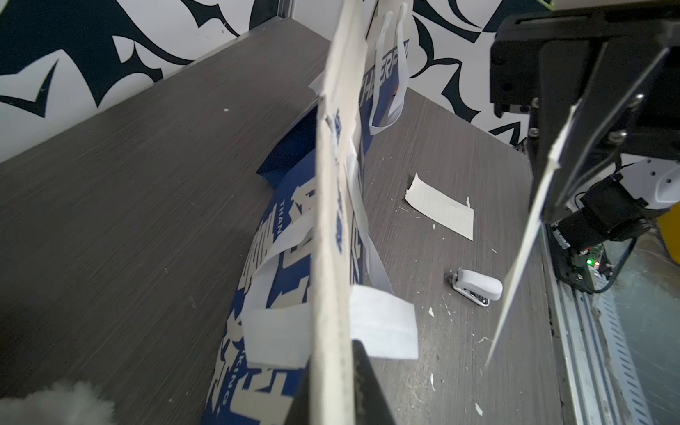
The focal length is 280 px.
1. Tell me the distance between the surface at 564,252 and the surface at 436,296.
Roughly 31.3 cm in a straight line.
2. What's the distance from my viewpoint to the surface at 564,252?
Its depth is about 52.1 cm.
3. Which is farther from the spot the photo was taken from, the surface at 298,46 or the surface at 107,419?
My answer is the surface at 298,46.
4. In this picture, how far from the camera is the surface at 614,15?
The depth is 14.5 cm.
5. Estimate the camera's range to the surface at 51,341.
That's 23.2 cm.
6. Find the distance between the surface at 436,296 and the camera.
That's 38.8 cm.
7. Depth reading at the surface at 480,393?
Maybe 33.7 cm.
